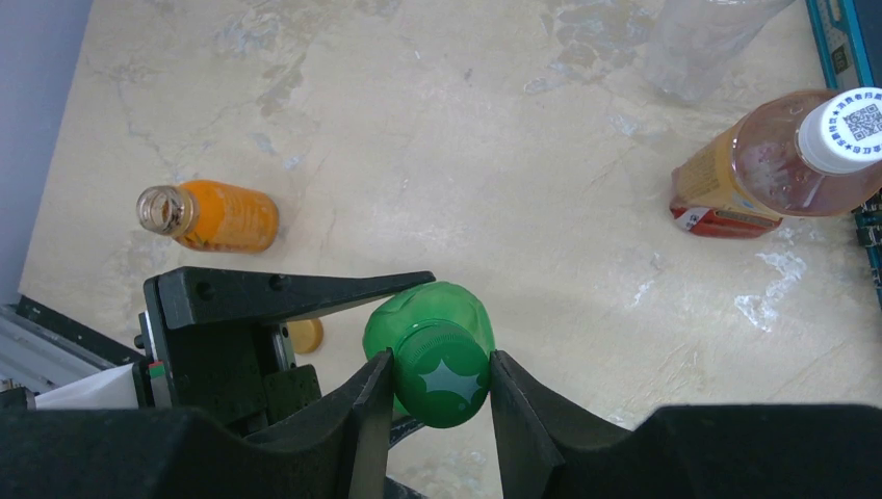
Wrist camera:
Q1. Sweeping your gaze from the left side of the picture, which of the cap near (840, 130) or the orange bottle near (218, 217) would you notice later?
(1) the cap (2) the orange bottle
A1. (1) the cap

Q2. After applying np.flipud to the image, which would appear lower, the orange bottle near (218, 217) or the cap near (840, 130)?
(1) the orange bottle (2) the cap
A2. (2) the cap

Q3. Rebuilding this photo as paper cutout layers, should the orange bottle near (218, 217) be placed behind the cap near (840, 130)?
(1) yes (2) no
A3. (1) yes

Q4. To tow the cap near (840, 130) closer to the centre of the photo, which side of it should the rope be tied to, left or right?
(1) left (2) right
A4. (1) left

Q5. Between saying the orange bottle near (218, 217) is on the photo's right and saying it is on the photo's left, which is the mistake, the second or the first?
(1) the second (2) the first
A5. (2) the first

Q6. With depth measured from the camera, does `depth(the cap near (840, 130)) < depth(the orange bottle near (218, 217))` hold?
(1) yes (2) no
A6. (1) yes

